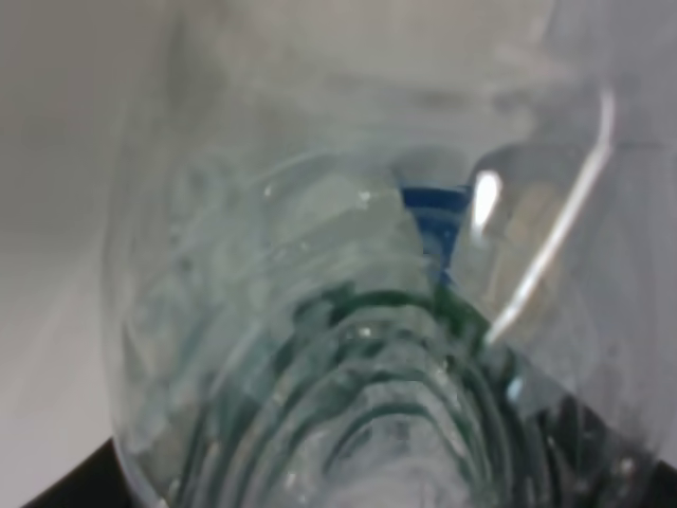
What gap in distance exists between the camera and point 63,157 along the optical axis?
20.3cm

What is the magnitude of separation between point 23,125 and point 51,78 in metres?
0.02

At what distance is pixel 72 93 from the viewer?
20.1cm

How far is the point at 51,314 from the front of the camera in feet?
0.68

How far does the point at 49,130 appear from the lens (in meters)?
0.20

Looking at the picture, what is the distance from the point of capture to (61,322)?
21.0 centimetres

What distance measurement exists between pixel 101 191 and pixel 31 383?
0.216ft

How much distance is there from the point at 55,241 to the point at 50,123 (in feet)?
0.12

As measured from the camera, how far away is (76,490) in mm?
95

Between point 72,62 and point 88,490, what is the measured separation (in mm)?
146

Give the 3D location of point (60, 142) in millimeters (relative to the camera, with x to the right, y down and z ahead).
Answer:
(-86, -36, 201)

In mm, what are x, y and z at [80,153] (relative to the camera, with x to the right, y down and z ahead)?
(-82, -34, 208)

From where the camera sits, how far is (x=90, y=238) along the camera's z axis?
0.21 metres

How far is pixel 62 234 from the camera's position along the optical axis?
20.6 cm
